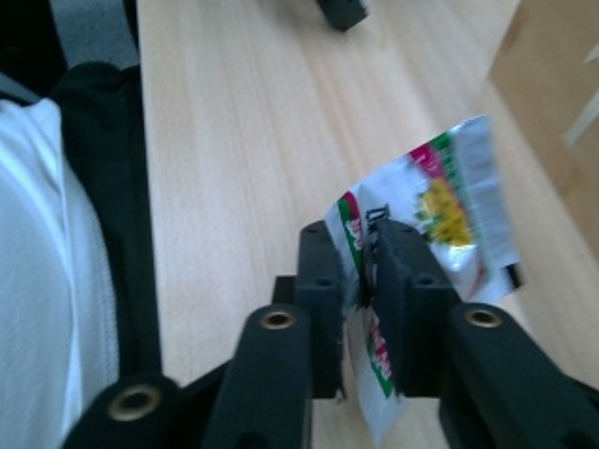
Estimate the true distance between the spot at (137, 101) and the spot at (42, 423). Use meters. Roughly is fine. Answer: 0.18 m
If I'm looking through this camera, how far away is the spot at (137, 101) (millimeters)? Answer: 250 mm
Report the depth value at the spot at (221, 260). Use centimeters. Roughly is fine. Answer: 16 cm
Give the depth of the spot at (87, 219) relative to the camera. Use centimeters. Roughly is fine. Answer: 17 cm
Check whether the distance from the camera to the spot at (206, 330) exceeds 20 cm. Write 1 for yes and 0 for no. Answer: 0
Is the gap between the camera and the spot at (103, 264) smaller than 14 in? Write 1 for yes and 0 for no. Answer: 1
